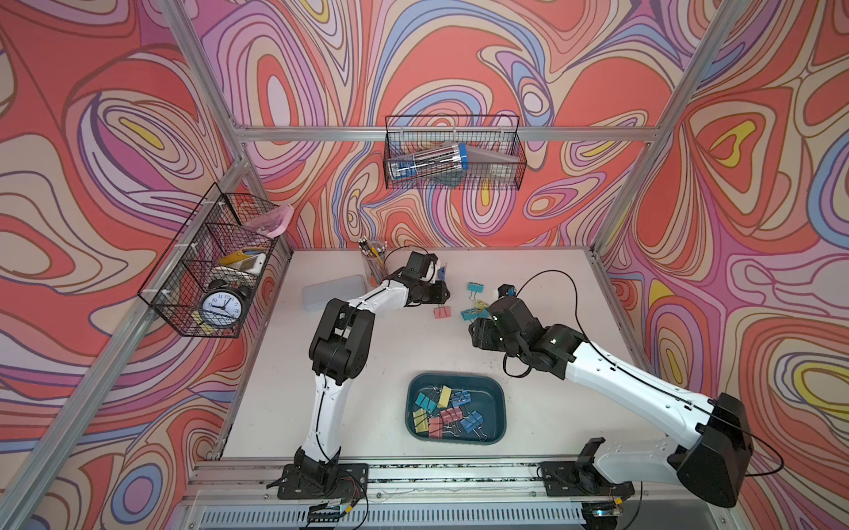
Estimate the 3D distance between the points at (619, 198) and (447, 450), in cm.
95.9
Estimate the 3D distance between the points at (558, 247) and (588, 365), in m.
0.843
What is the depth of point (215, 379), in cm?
85.1
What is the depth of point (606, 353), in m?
0.514
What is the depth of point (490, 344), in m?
0.703
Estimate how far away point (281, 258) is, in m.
1.235
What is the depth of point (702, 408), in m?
0.424
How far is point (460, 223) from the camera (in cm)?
118.6
